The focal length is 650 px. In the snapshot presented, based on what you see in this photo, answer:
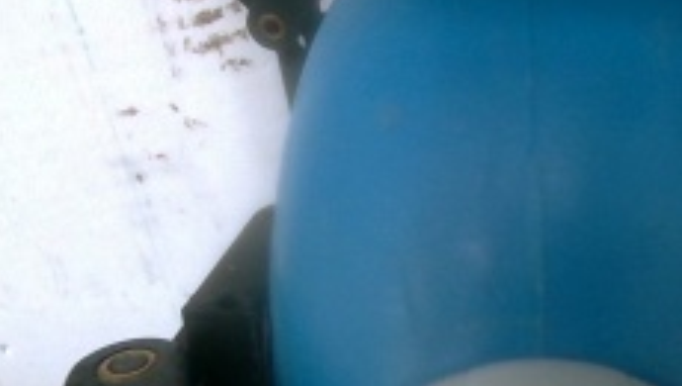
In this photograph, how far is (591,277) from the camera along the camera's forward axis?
6.2 centimetres

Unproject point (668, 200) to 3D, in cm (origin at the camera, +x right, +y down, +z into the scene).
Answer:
(3.4, 0.1, 6.3)

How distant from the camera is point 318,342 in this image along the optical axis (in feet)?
0.232

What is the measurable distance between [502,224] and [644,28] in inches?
1.08

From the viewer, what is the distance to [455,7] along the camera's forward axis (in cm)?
7.2

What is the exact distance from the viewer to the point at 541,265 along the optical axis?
0.207ft

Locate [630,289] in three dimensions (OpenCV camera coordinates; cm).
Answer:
(2.9, 1.0, 6.2)

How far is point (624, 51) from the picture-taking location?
2.63 inches

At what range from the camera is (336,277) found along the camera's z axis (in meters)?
0.070

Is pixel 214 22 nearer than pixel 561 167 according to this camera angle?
No

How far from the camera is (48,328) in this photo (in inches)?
14.85

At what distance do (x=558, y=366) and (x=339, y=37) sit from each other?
0.046m

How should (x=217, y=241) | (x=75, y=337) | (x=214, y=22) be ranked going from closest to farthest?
(x=214, y=22)
(x=217, y=241)
(x=75, y=337)

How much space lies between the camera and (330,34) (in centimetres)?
8.2

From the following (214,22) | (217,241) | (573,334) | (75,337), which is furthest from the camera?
(75,337)

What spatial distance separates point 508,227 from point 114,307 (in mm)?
331

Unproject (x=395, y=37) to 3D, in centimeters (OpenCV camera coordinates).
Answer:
(0.6, -1.8, 7.4)

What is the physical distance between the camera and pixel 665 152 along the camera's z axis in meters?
0.064

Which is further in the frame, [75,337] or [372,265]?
[75,337]

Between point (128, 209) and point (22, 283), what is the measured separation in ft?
0.279

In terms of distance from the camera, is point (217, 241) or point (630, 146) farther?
point (217, 241)
